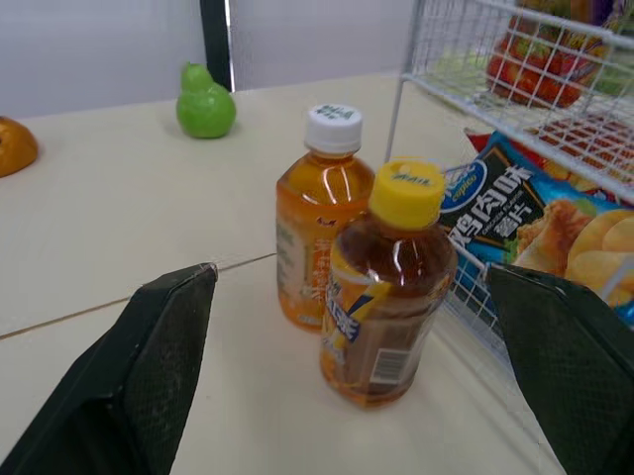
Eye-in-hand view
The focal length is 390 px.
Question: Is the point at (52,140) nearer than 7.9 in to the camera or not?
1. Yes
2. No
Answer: 2

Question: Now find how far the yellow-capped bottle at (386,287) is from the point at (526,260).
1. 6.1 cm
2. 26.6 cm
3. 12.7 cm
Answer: 3

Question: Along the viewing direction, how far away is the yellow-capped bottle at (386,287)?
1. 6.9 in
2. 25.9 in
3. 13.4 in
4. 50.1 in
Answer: 1

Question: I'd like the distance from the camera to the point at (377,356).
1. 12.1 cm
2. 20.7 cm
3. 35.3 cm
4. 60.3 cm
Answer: 2

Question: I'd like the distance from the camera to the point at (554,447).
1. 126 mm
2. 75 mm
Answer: 2

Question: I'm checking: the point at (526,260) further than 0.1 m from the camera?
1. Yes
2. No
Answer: 1

